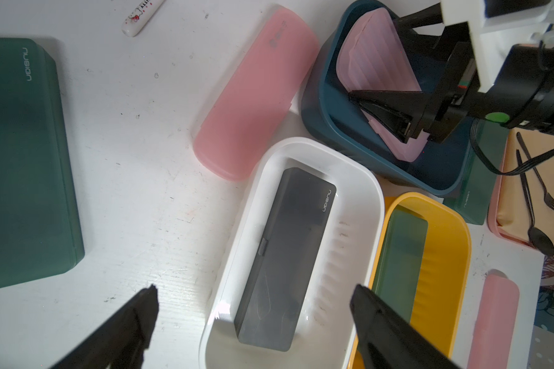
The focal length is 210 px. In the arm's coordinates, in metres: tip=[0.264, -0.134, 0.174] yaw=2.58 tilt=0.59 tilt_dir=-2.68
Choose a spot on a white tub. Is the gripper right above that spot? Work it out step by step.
White tub: at (324, 334)
Where the gripper would land: (210, 225)
Gap right in the picture ~ 0.133 m
Gap up in the picture ~ -0.128 m
Picture right, in the arm's axes = (cos(yaw), sin(yaw)) = (cos(2.58), sin(2.58)) = (-0.846, 0.533)
Picture up, in the arm's axes = (-sin(yaw), cos(yaw)) = (-0.533, -0.846)
Move = gap right * picture right + gap up * picture up = 0.133 * (-0.846, 0.533) + (-0.128) * (-0.533, -0.846) = (-0.044, 0.179) m
Target = tip + move = (0.264, -0.134) + (-0.044, 0.179) = (0.220, 0.045) m
Length of the move = sqrt((-0.044)**2 + 0.179**2) = 0.184 m
Lined up (within 0.02 m)? 0.184 >= 0.02, so no
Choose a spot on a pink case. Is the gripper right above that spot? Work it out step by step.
Pink case: at (247, 114)
Where the gripper would land: (210, 225)
Gap right in the picture ~ 0.040 m
Gap up in the picture ~ 0.124 m
Picture right, in the arm's axes = (cos(yaw), sin(yaw)) = (cos(2.58), sin(2.58)) = (-0.846, 0.533)
Picture up, in the arm's axes = (-sin(yaw), cos(yaw)) = (-0.533, -0.846)
Move = gap right * picture right + gap up * picture up = 0.040 * (-0.846, 0.533) + 0.124 * (-0.533, -0.846) = (-0.100, -0.084) m
Target = tip + move = (0.264, -0.134) + (-0.100, -0.084) = (0.164, -0.218) m
Length of the move = sqrt((-0.100)**2 + (-0.084)**2) = 0.131 m
Lined up (within 0.02 m)? 0.131 >= 0.02, so no
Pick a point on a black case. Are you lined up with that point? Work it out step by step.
Black case: at (266, 320)
Where the gripper would land: (210, 225)
Gap right in the picture ~ 0.059 m
Gap up in the picture ~ -0.099 m
Picture right, in the arm's axes = (cos(yaw), sin(yaw)) = (cos(2.58), sin(2.58)) = (-0.846, 0.533)
Picture up, in the arm's axes = (-sin(yaw), cos(yaw)) = (-0.533, -0.846)
Move = gap right * picture right + gap up * picture up = 0.059 * (-0.846, 0.533) + (-0.099) * (-0.533, -0.846) = (0.003, 0.115) m
Target = tip + move = (0.264, -0.134) + (0.003, 0.115) = (0.267, -0.019) m
Length of the move = sqrt(0.003**2 + 0.115**2) = 0.115 m
Lined up (within 0.02 m)? 0.115 >= 0.02, so no
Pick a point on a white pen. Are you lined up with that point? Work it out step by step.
White pen: at (136, 20)
Where the gripper would land: (210, 225)
Gap right in the picture ~ -0.077 m
Gap up in the picture ~ 0.208 m
Picture right, in the arm's axes = (cos(yaw), sin(yaw)) = (cos(2.58), sin(2.58)) = (-0.846, 0.533)
Picture up, in the arm's axes = (-sin(yaw), cos(yaw)) = (-0.533, -0.846)
Move = gap right * picture right + gap up * picture up = -0.077 * (-0.846, 0.533) + 0.208 * (-0.533, -0.846) = (-0.046, -0.217) m
Target = tip + move = (0.264, -0.134) + (-0.046, -0.217) = (0.218, -0.351) m
Length of the move = sqrt((-0.046)**2 + (-0.217)**2) = 0.222 m
Lined up (within 0.02 m)? 0.222 >= 0.02, so no
